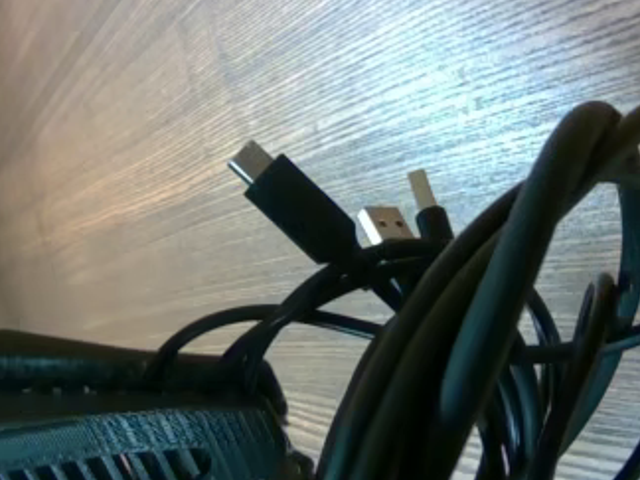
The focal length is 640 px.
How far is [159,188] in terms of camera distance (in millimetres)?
441

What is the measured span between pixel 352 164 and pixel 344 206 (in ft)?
0.066

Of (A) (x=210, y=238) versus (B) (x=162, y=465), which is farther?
(A) (x=210, y=238)

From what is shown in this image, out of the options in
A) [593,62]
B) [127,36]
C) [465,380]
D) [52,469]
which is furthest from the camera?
[127,36]

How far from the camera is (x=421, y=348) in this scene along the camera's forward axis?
0.076 metres

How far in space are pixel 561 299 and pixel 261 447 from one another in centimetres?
13.1

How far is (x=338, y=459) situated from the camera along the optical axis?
2.94 inches

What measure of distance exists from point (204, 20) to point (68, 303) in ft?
1.286

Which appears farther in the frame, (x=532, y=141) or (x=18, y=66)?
(x=18, y=66)

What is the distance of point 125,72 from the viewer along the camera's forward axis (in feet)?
1.475

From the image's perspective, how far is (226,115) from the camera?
1.183ft

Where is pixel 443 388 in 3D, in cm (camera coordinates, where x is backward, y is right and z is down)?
(-7.5, 1.5, 1.8)

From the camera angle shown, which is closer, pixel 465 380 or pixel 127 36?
pixel 465 380

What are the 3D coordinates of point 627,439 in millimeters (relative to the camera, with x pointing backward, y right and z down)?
(-208, 102, 66)

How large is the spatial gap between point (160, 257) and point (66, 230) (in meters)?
0.200

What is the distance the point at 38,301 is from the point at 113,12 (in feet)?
1.331

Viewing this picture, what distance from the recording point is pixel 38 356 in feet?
0.488

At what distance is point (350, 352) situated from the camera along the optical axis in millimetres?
311

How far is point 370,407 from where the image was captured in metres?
0.077

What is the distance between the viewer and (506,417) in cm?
13.1

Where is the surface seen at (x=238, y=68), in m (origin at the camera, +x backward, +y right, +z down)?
(-0.342, -0.043, -0.091)

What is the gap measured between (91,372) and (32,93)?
545 mm

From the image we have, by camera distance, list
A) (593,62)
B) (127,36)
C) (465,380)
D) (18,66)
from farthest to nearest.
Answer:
(18,66) > (127,36) > (593,62) > (465,380)
